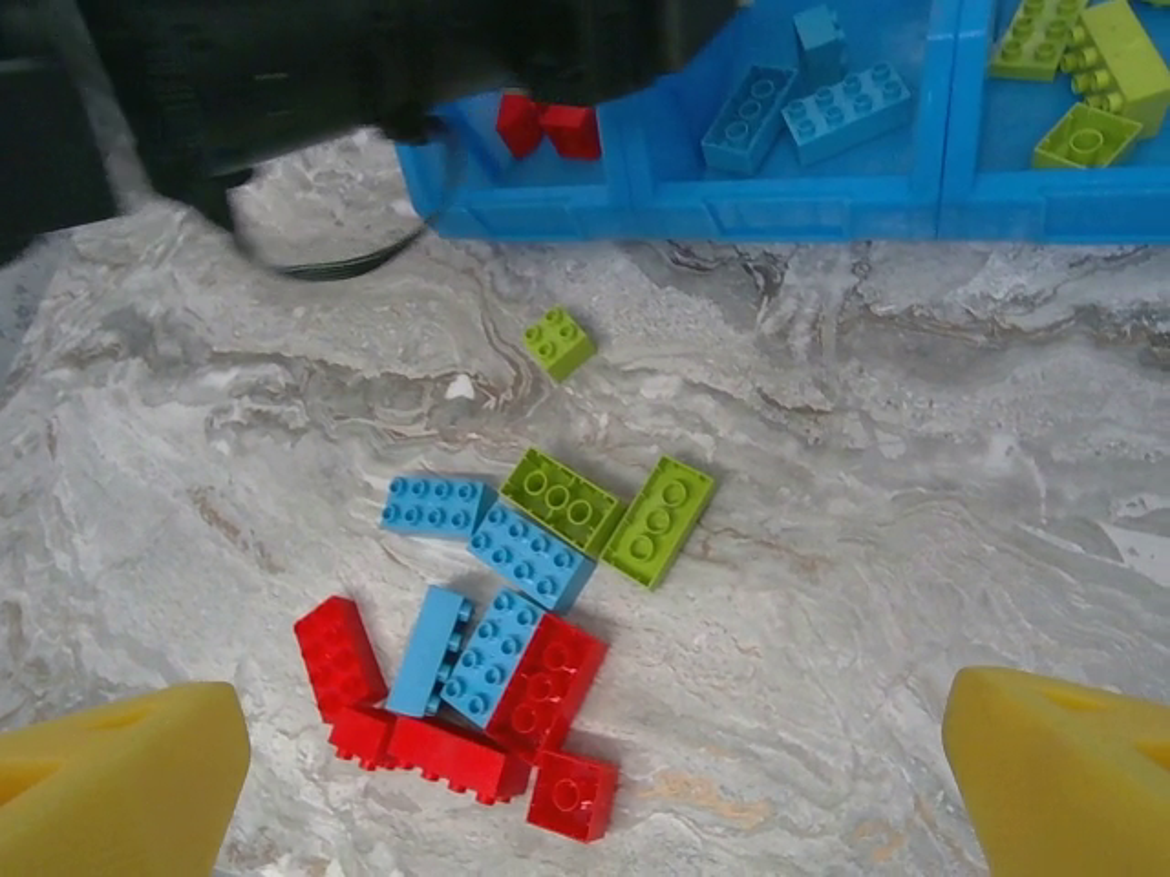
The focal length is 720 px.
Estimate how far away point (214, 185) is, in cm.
19.1
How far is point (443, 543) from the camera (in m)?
0.42
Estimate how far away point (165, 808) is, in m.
0.08
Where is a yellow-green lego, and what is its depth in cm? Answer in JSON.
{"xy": [1119, 72], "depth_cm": 33.3}
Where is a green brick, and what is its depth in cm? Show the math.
Location: (668, 507)
Edges: (627, 574), (690, 469)
Span in pixels = √((690 - 627)² + (574 - 469)²) = 122 px
Actual span ≈ 6.2 cm
Distance from the camera = focal length × actual span / span in pixels = 720 × 6.2 / 122 = 36.6 cm
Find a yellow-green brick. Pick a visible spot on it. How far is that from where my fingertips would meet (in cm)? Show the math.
Where the fingertips would meet: at (595, 709), depth ≈ 9.3 cm
Yellow-green brick: at (558, 342), depth ≈ 41.6 cm
Ahead = object depth - fingertip depth = 41.6 - 9.3 = 32.3 cm
Right of the fingertips ≈ -1.8 cm
Down from the fingertips ≈ -9.2 cm
Total distance = √(ahead² + right² + down²) = √(32.3² + (-1.8)² + (-9.2)²) = 33.6 cm
